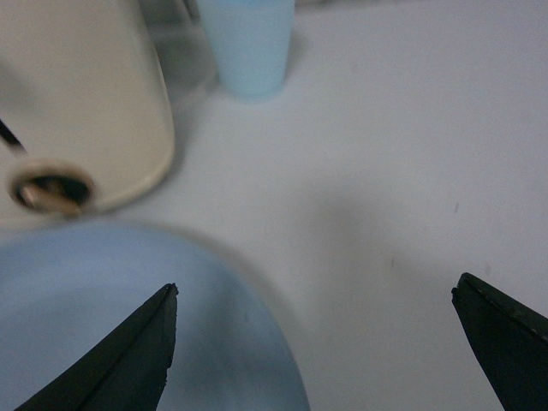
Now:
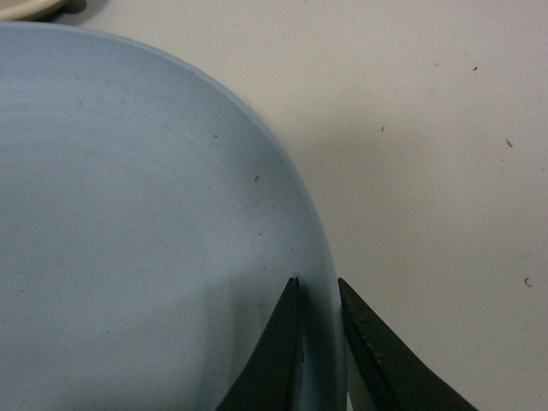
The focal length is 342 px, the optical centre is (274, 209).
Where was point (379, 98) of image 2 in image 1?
[387, 240]
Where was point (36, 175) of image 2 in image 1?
hidden
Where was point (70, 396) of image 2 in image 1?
out of view
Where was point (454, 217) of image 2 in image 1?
[451, 336]
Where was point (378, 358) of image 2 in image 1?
on the gripper
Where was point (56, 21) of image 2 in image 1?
[149, 195]
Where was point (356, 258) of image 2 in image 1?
[382, 375]
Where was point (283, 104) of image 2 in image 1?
[317, 250]
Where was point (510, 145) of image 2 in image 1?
[487, 273]
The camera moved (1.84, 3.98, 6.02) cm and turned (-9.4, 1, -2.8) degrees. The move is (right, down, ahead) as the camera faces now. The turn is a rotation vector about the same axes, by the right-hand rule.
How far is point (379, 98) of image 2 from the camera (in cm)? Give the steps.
Same point in image 1: (387, 240)
Lens distortion: small
Corrected for the turn = (387, 240) rotated by (9.4, -1, 2.8) degrees = (380, 189)
Disparity in y = 189 - 98 = 91 px
Pixels from centre = 189 - 209 = -20 px
Depth = (focal length * move down - pixels from centre * move ahead) / disparity = (342 * 3.98 - (-20) * 6.02) / 91 = (1361.16 - (-120.4)) / 91 = 1481.56 / 91 = 16.3 cm
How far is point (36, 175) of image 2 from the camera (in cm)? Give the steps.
Same point in image 1: hidden, so can't triangulate
Estimated depth ≈ 12.2 cm
